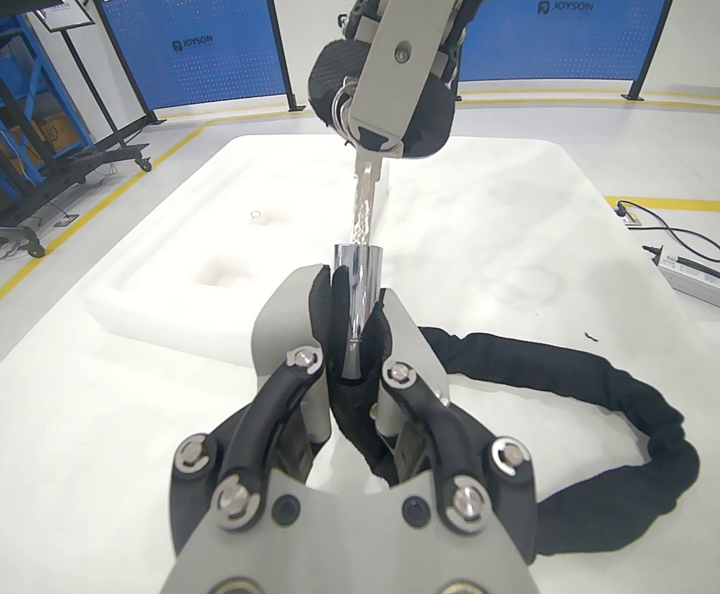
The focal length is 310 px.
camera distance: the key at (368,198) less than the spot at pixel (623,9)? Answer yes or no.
yes
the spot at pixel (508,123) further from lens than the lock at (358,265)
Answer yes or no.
yes
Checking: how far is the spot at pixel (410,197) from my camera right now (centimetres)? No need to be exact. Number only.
41
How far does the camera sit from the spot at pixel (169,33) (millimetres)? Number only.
2391
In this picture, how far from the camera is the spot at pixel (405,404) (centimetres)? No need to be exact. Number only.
8
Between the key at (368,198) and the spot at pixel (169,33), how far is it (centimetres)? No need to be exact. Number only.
357
